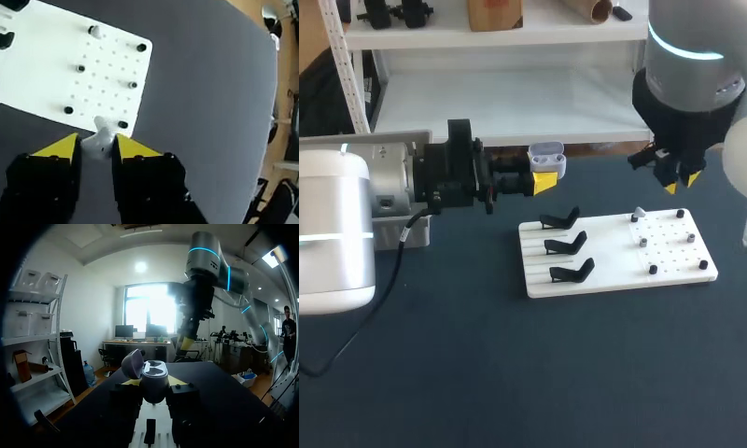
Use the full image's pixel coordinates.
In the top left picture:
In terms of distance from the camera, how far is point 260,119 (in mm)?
480

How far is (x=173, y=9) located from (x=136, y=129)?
0.726 ft

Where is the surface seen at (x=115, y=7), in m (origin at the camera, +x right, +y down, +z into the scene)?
(-0.051, -0.165, 0.315)

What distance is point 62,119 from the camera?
281mm

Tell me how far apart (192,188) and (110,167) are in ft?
0.551

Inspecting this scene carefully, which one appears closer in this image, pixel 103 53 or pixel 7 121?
pixel 7 121

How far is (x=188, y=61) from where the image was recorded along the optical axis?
37.7 cm

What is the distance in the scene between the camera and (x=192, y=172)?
1.272 ft

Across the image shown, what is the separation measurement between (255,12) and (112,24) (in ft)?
6.000

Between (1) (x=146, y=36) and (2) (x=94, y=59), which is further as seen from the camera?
(1) (x=146, y=36)

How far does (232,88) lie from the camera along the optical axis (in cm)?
43.0

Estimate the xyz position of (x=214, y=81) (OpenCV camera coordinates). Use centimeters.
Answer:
(12.6, -5.4, 40.7)

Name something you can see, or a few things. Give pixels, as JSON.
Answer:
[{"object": "earbud", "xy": [98, 136]}]

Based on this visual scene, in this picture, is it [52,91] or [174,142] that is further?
[174,142]

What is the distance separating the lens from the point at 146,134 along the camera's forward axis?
34.3cm

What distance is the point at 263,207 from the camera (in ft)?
5.105

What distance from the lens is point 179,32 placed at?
1.215 ft

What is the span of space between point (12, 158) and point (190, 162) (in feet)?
0.941
